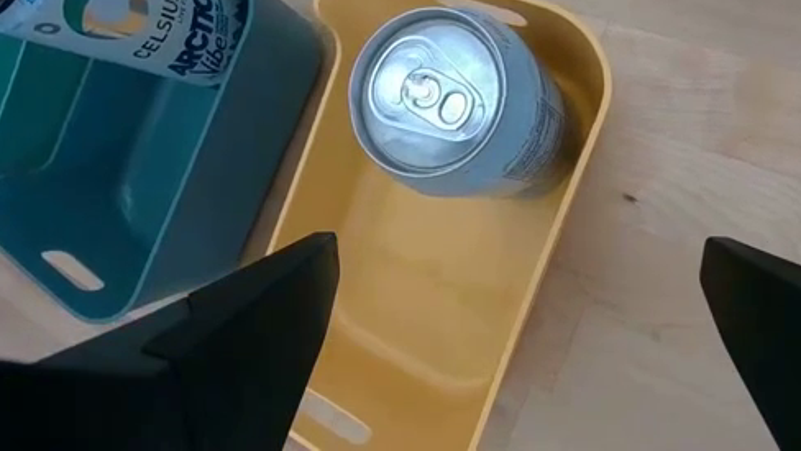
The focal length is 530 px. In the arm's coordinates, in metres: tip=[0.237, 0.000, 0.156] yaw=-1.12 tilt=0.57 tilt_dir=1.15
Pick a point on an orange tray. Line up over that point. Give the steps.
Orange tray: at (560, 215)
Where the gripper would land: (621, 217)
Gap right in the picture: about -0.012 m
Gap up in the picture: about 0.003 m
Picture right, in the arm's axes = (cos(yaw), sin(yaw)) = (cos(-1.12), sin(-1.12)) = (0.436, -0.900)
Picture up, in the arm's axes = (-sin(yaw), cos(yaw)) = (0.900, 0.436)
Move = gap right * picture right + gap up * picture up = -0.012 * (0.436, -0.900) + 0.003 * (0.900, 0.436) = (-0.003, 0.012) m
New position = tip + move = (0.237, 0.000) + (-0.003, 0.012) = (0.234, 0.012) m
Distance to move = sqrt((-0.003)^2 + 0.012^2) = 0.012 m
Lined up before moving (within 0.02 m)? 0.012 < 0.02, so yes
